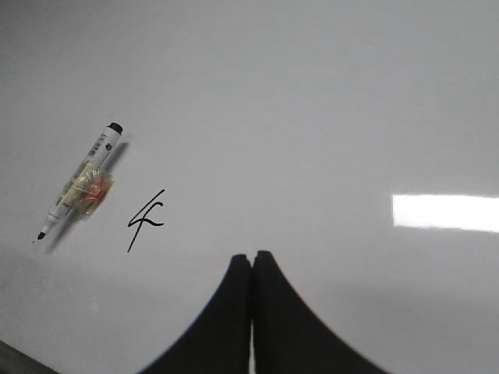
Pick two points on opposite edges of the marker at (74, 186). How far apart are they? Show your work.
Physical size ≈ 13.5 cm
Opposite edges: (38, 239), (118, 124)
Apparent size = √((118 - 38)² + (239 - 124)²) = 140 px
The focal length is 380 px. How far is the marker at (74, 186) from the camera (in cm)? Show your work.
Depth = focal length · physical size / apparent size = 380 · 13.5 / 140 = 36.6 cm
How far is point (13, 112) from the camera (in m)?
0.573
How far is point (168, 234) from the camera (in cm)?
32.2
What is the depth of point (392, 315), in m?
0.225
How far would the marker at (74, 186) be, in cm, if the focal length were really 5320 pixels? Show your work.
Depth = focal length · physical size / apparent size = 5320 · 13.5 / 140 = 513.0 cm
